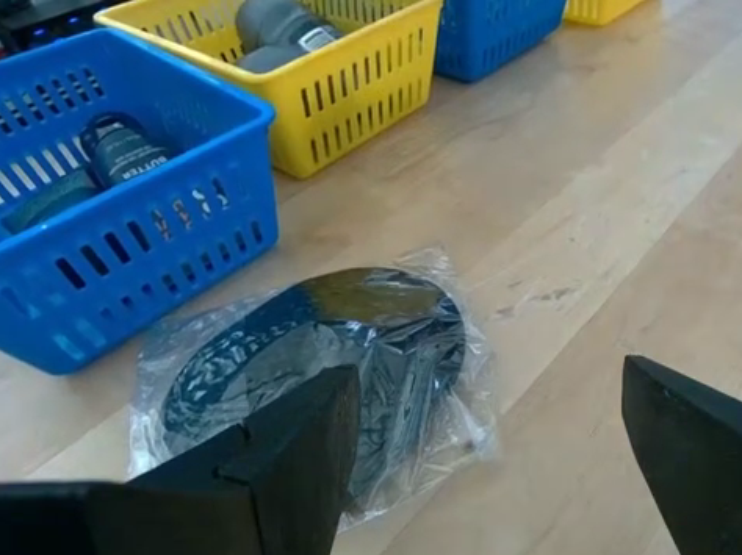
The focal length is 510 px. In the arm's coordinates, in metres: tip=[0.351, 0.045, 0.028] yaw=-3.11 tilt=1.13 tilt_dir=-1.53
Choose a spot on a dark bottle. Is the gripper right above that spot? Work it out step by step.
Dark bottle: pixel (126, 155)
Going straight down, the gripper lands at: (482, 454)
Offset right in the image ≈ -0.147 m
Offset up in the image ≈ 0.131 m
Image right, in the arm's axes = (cos(yaw), sin(yaw)) = (cos(-3.11), sin(-3.11)) = (-1.000, -0.032)
Image up, in the arm's axes = (-sin(yaw), cos(yaw)) = (0.032, -1.000)
Move = offset right × image right + offset up × image up = -0.147 × (-1.000, -0.032) + 0.131 × (0.032, -1.000) = (0.151, -0.126) m
New position = tip + move = (0.351, 0.045) + (0.151, -0.126) = (0.502, -0.081) m
Distance to move = √(0.151² + (-0.126)²) = 0.197 m
Lined up (within 0.02 m)? 0.197 ≥ 0.02, so no
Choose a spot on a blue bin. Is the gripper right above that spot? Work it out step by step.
Blue bin: pixel (52, 290)
Going straight down, the gripper lands at: (482, 454)
Offset right in the image ≈ -0.124 m
Offset up in the image ≈ 0.039 m
Image right, in the arm's axes = (cos(yaw), sin(yaw)) = (cos(-3.11), sin(-3.11)) = (-1.000, -0.032)
Image up, in the arm's axes = (-sin(yaw), cos(yaw)) = (0.032, -1.000)
Move = offset right × image right + offset up × image up = -0.124 × (-1.000, -0.032) + 0.039 × (0.032, -1.000) = (0.125, -0.035) m
New position = tip + move = (0.351, 0.045) + (0.125, -0.035) = (0.476, 0.010) m
Distance to move = √(0.125² + (-0.035)²) = 0.130 m
Lined up (within 0.02 m)? 0.130 ≥ 0.02, so no
